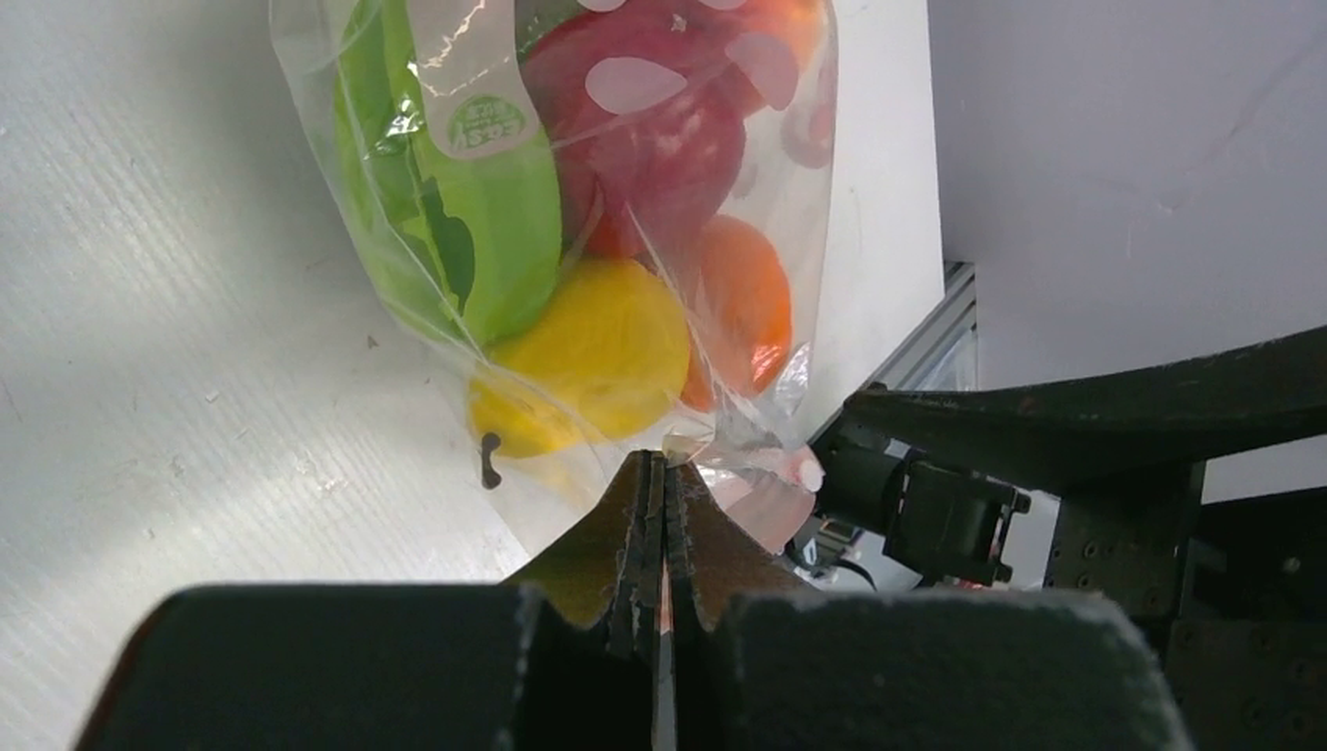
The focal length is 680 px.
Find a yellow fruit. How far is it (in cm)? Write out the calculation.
Pixel: (601, 355)
Endpoints: (535, 326), (639, 429)
Size in the image = sqrt((639 - 535)^2 + (429 - 326)^2) = 146 px
True size: about 4.7 cm
Distance from the camera = focal length * true size / size in the image = 680 * 4.7 / 146 = 21.9 cm
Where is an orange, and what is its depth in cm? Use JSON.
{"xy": [730, 269], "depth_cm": 24.4}
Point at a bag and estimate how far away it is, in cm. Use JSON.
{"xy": [573, 147], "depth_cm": 20.5}
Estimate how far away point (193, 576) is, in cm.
24.2
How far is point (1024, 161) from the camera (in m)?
0.604
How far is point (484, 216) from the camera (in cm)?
19.3
